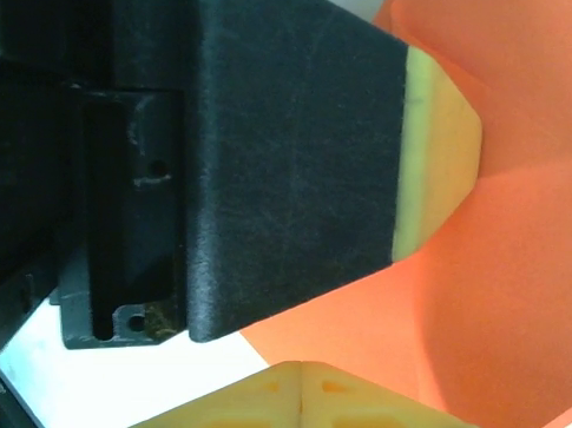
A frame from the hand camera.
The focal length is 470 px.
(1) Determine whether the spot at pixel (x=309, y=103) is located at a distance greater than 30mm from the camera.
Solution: Yes
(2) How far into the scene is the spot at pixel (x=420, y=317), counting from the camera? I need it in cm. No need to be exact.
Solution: 12
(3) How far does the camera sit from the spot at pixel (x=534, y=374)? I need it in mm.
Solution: 102
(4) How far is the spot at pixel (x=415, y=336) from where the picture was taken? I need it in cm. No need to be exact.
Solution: 12
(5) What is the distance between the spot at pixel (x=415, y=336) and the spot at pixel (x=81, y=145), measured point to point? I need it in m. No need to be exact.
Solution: 0.09
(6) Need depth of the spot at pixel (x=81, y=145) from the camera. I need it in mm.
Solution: 60
